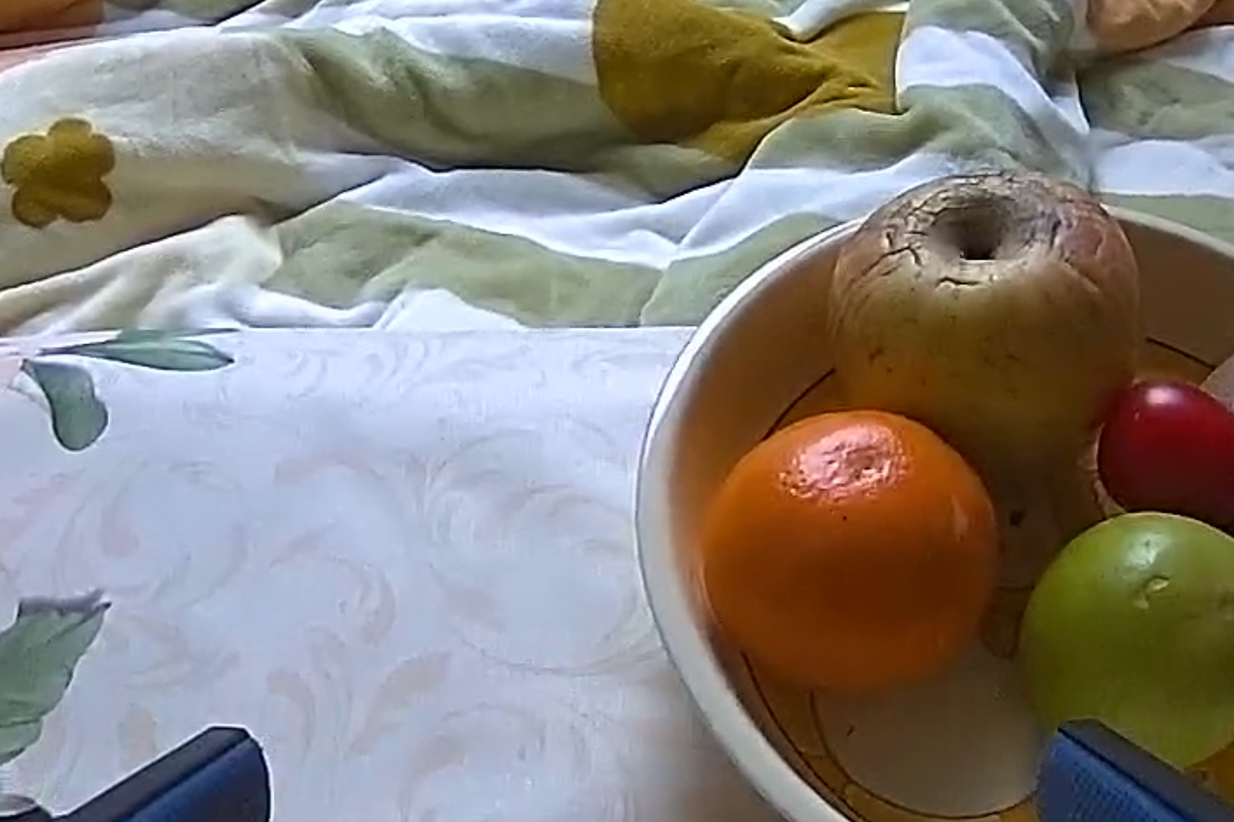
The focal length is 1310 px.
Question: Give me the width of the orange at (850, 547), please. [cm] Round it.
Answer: 6 centimetres.

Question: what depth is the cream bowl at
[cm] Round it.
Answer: 25 centimetres.

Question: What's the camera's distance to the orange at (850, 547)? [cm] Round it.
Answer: 24 centimetres.

